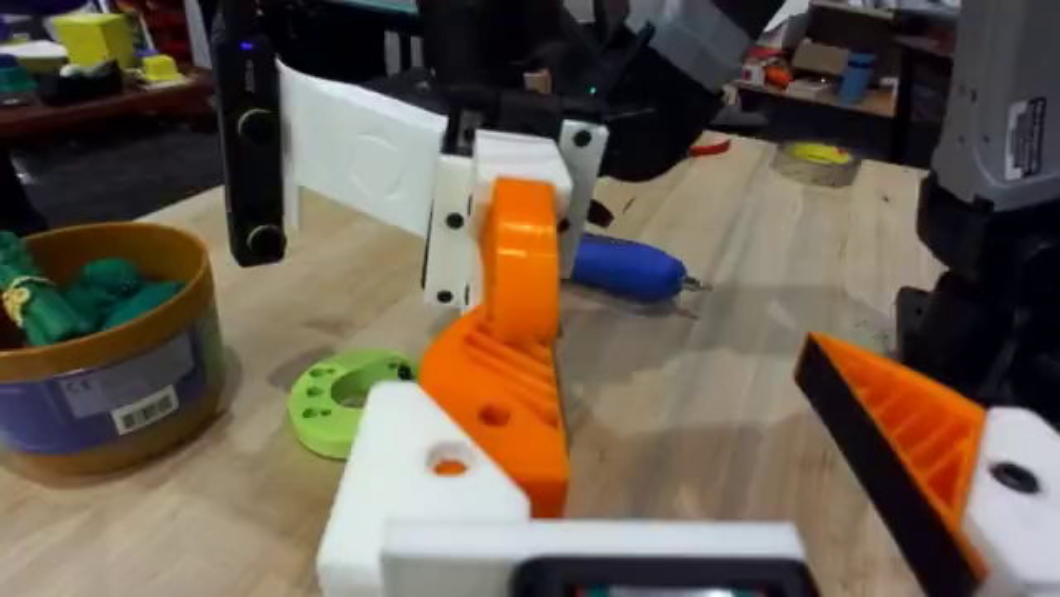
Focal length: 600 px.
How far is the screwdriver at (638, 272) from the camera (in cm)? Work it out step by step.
Real size: about 4.9 cm
Endpoints: (632, 300), (646, 244)
Size in pixels = sqrt((646 - 632)^2 + (300 - 244)^2) = 58 px
Distance = focal length * real size / size in pixels = 600 * 4.9 / 58 = 50.7 cm
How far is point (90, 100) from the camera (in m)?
1.255
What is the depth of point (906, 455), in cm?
12.3
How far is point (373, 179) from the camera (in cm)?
27.4
